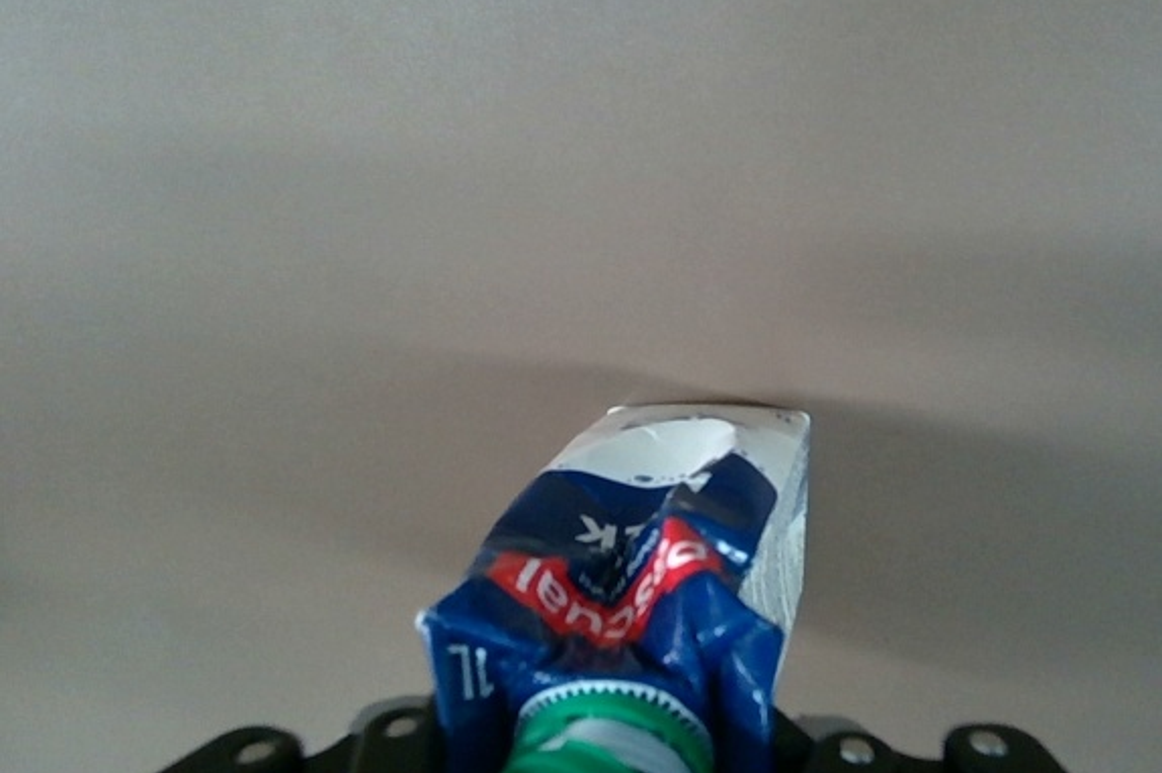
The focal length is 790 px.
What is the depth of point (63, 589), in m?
0.38
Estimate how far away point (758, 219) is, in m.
0.26
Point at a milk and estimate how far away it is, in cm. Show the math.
Position in the image: (646, 575)
Endpoints: (422, 634), (788, 634)
Apparent size = 788 - 422 = 366 px
True size ~ 5.2 cm
Distance = focal length * true size / apparent size = 790 * 5.2 / 366 = 11.2 cm
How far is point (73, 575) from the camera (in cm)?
37.3
